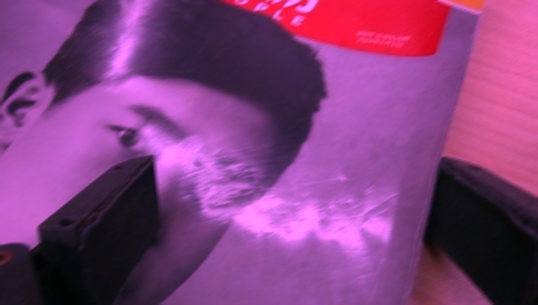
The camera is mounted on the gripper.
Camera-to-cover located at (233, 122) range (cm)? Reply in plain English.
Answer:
Looks like 10.5 cm.
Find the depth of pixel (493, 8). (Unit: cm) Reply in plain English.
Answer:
Looks like 14.9 cm.
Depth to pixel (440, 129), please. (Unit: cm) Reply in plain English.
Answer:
It's 9.6 cm away.
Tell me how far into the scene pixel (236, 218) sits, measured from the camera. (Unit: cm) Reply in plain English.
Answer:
It's roughly 9.0 cm from the lens.
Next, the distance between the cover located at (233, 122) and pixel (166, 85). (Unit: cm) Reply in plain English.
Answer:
I get 3.1 cm.
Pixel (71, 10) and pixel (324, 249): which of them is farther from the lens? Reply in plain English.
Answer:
Pixel (71, 10), by depth.
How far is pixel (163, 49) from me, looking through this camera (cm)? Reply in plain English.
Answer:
12.1 cm from the camera.
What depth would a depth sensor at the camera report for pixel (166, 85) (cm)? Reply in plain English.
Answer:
About 11.3 cm.
